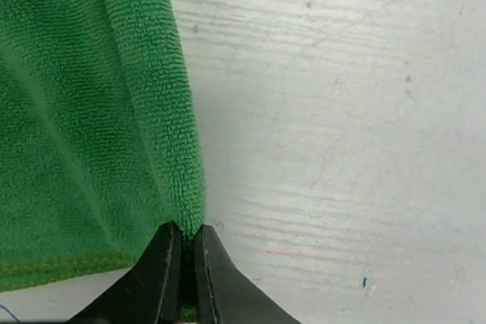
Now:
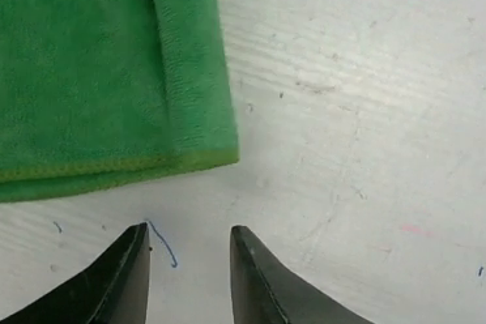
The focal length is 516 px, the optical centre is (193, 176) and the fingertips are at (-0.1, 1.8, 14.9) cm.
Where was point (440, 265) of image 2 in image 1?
[319, 284]
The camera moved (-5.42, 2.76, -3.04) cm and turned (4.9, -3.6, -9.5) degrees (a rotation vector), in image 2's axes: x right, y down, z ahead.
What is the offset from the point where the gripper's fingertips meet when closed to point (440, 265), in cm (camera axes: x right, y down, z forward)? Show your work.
Match in image 1: (319, 284)
Lens distortion: small
Without the rotation = (319, 284) rotated by (-4.9, 3.6, 9.5) degrees = (333, 356)
Disparity in x = 333 - 440 = -107 px
Pixels from centre = 333 - 193 = 140 px
Depth = (focal length · move right - pixels from centre · move ahead) / disparity = (516 · (-5.42) - 140 · (-3.04)) / (-107) = (-2796.72 - (-425.6)) / (-107) = -2371.12 / (-107) = 22.2 cm
Right of the camera ≈ 10.7 cm
Down from the camera ≈ 3.9 cm
From the fingertips = (right, down, depth) - fingertips = (10.7, 3.9, 22.2) - (-0.1, 1.8, 14.9) = (10.8, 2.1, 7.3) cm
If I closed now, would that point be between the fingertips? no
